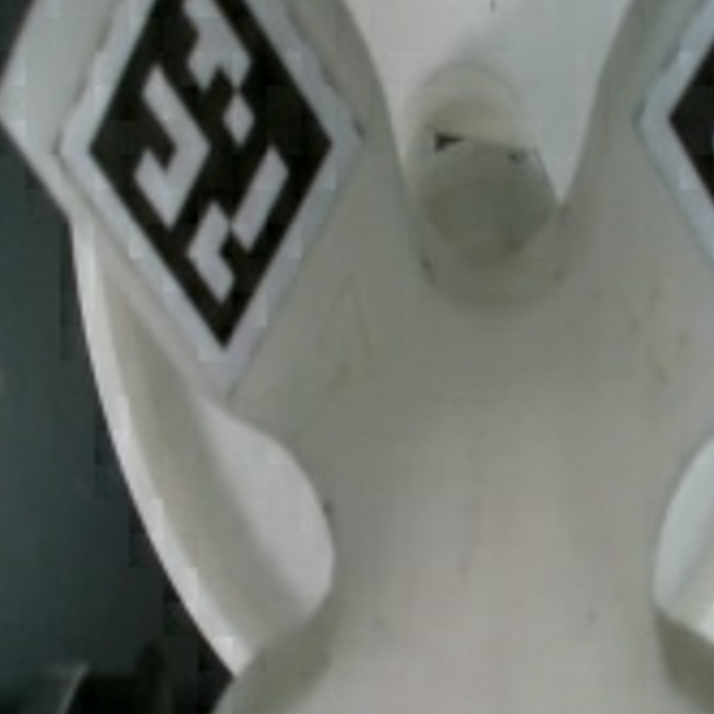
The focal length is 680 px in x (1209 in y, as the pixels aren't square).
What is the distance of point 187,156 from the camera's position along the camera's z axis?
78 millimetres

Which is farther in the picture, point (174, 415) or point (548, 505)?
point (174, 415)

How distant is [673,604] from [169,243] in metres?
0.18

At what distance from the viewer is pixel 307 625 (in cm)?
9.2

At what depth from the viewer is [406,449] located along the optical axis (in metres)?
0.08

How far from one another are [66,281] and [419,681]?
0.504 ft

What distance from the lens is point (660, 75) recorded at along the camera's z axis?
0.229 feet

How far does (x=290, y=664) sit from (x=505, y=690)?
1.13 inches

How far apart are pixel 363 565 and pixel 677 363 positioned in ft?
0.13

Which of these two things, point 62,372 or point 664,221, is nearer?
point 664,221

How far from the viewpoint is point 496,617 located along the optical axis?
0.09 metres

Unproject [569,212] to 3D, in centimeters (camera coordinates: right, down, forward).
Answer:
(2.5, -0.9, 7.8)

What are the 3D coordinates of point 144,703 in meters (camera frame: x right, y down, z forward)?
(-0.023, 0.022, 0.078)

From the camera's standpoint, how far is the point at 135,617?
0.749ft

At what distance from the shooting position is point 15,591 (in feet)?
0.76

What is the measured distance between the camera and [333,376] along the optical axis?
8.1 cm

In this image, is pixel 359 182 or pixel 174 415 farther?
pixel 174 415

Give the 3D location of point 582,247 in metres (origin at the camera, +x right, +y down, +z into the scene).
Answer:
(0.025, -0.007, 0.075)

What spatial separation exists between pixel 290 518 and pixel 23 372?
8.4 cm

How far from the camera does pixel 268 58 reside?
0.243ft

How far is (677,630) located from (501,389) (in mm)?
30
